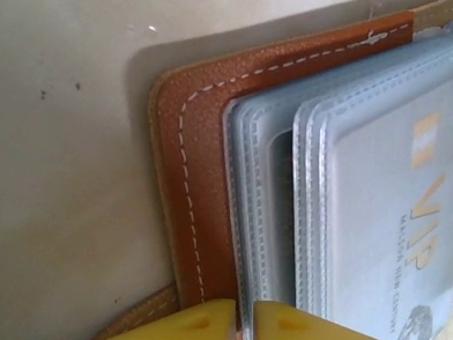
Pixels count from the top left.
<question>fingers to the pale credit card at (410, 186) how far
1: 4.4cm 2: 7.9cm</question>
<answer>1</answer>
<question>If I wanted my jaws lined up with the grey-blue sleeve at (266, 198), how far would I slide sideways?</question>
<answer>0.4cm to the right</answer>
<question>I want to point straight at the grey-blue sleeve at (266, 198). In my camera view, up or down?
1: down 2: up</question>
<answer>2</answer>
<question>distance camera the grey-blue sleeve at (266, 198)
1: 7.9cm 2: 4.0cm</question>
<answer>1</answer>
